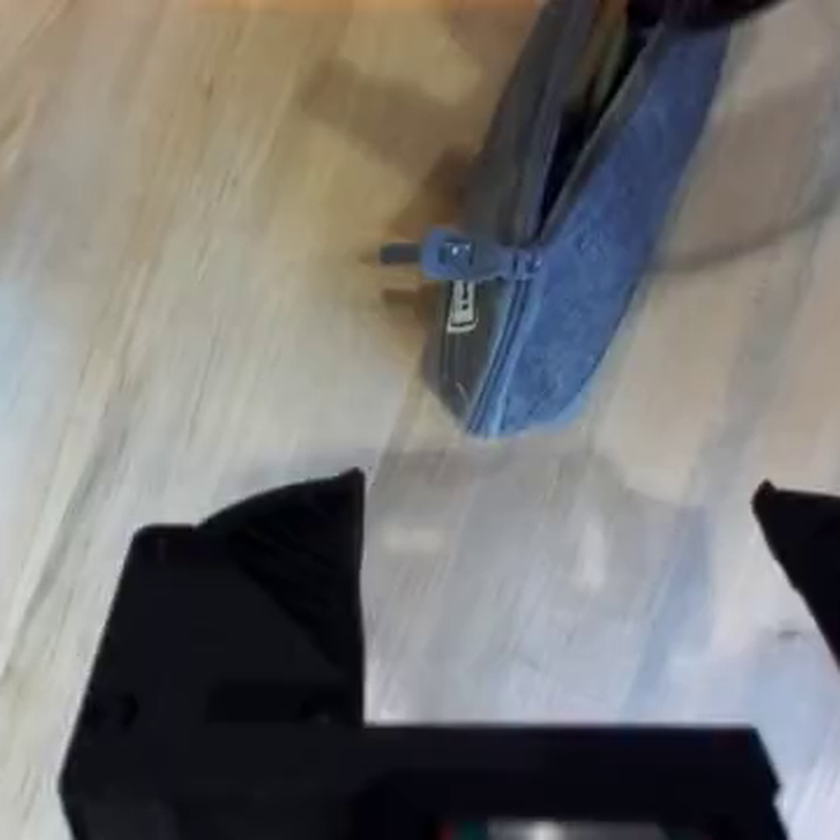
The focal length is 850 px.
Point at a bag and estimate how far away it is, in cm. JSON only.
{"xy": [540, 264], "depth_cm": 31.1}
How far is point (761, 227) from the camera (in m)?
0.40
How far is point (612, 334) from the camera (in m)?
0.37
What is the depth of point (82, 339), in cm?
42.6
